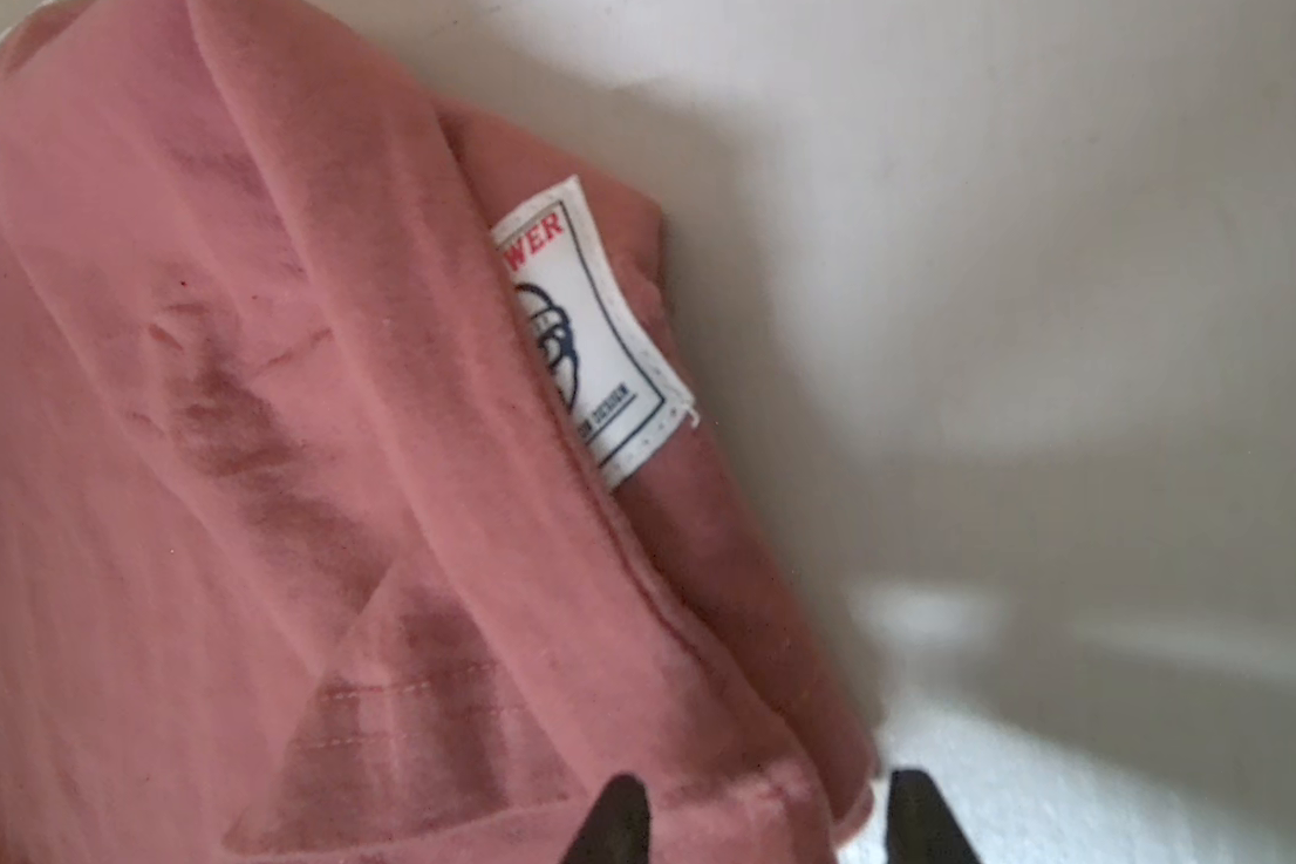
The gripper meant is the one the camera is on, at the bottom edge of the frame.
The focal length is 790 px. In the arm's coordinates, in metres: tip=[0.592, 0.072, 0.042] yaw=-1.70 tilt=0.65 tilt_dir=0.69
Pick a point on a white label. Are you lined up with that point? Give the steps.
White label: at (615, 380)
Where the gripper would land if it went straight down: (778, 790)
Offset right in the picture ≈ -0.023 m
Offset up in the picture ≈ 0.048 m
Picture right, in the arm's axes = (cos(yaw), sin(yaw)) = (cos(-1.70), sin(-1.70)) = (-0.129, -0.992)
Picture up, in the arm's axes = (-sin(yaw), cos(yaw)) = (0.992, -0.129)
Move = offset right * picture right + offset up * picture up = -0.023 * (-0.129, -0.992) + 0.048 * (0.992, -0.129) = (0.051, 0.017) m
Target = tip + move = (0.592, 0.072) + (0.051, 0.017) = (0.643, 0.089) m
Distance to move = sqrt(0.051^2 + 0.017^2) = 0.054 m
Lined up (within 0.02 m)? 0.054 >= 0.02, so no
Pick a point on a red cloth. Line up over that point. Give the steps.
Red cloth: at (272, 414)
Where the gripper would land if it went straight down: (778, 790)
Offset right in the picture ≈ -0.126 m
Offset up in the picture ≈ 0.039 m
Picture right, in the arm's axes = (cos(yaw), sin(yaw)) = (cos(-1.70), sin(-1.70)) = (-0.129, -0.992)
Picture up, in the arm's axes = (-sin(yaw), cos(yaw)) = (0.992, -0.129)
Move = offset right * picture right + offset up * picture up = -0.126 * (-0.129, -0.992) + 0.039 * (0.992, -0.129) = (0.055, 0.120) m
Target = tip + move = (0.592, 0.072) + (0.055, 0.120) = (0.647, 0.192) m
Distance to move = sqrt(0.055^2 + 0.120^2) = 0.132 m
Lined up to begin with (within 0.02 m)? 0.132 >= 0.02, so no
